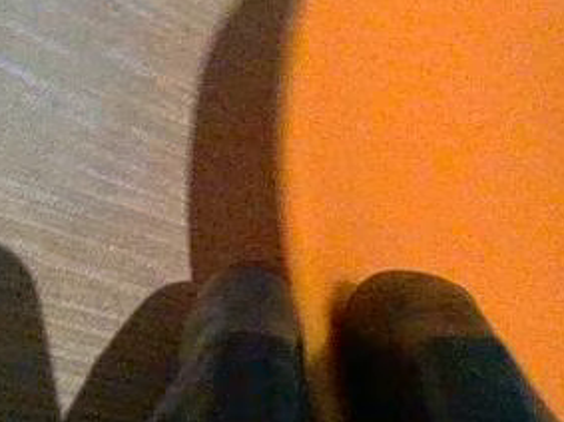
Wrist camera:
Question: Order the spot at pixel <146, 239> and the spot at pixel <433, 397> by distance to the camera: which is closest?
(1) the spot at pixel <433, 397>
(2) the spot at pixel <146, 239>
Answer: 1

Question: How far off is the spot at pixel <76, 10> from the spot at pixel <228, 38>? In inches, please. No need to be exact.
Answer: 1in

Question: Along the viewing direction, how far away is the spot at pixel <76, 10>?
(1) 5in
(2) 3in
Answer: 1

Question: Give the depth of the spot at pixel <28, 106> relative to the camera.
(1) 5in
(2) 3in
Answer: 1

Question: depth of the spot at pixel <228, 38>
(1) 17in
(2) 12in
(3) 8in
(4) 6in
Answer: 4

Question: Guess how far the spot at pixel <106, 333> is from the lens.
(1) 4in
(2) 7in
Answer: 1

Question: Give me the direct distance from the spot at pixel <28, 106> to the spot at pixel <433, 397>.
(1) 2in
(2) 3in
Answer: 2

